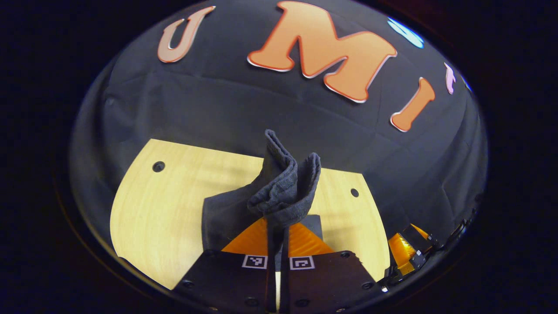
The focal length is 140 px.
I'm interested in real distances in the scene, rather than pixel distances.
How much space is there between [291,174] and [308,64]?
111mm

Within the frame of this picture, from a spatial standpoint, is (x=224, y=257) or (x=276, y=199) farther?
(x=276, y=199)

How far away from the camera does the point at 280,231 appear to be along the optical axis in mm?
108

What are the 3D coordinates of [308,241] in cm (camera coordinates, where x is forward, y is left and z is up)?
(8.6, -2.2, -7.0)

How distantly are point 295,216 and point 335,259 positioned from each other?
0.06 m

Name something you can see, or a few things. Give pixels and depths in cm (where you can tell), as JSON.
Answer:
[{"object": "light wooden table", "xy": [165, 205]}, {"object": "dark jeans", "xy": [283, 187], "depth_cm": 11.4}]

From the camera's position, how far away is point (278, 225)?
110mm

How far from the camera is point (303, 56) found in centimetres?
8.8

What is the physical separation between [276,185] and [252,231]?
50 millimetres

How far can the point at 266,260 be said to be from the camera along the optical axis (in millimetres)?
64

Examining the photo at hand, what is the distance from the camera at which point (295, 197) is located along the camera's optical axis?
0.382ft

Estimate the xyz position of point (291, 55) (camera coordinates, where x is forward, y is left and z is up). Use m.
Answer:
(0.088, -0.011, 0.101)

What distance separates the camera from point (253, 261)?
0.06 meters

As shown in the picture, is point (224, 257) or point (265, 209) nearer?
point (224, 257)

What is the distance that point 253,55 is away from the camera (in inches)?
3.47

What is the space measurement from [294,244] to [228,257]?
4.7cm

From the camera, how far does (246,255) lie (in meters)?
0.07
